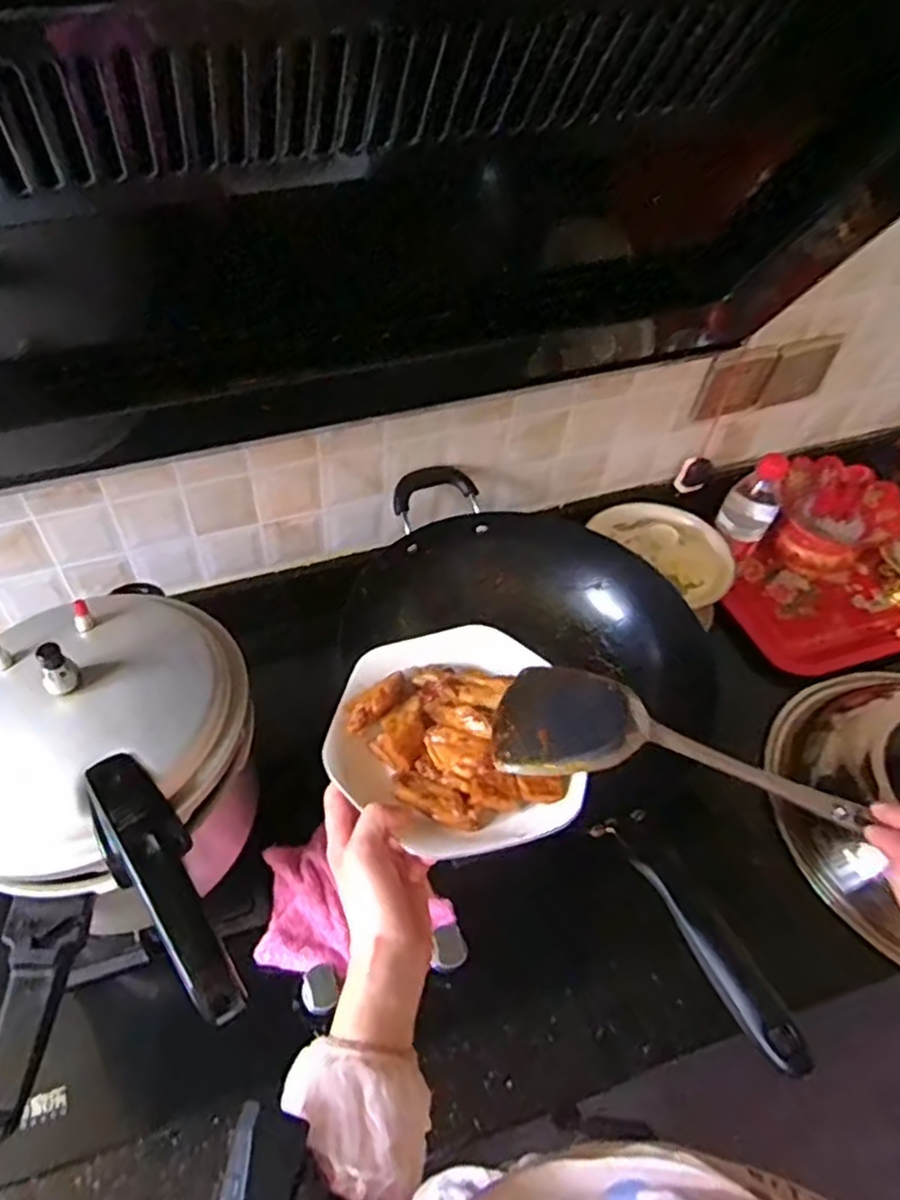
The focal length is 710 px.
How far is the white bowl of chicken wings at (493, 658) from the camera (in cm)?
53.5
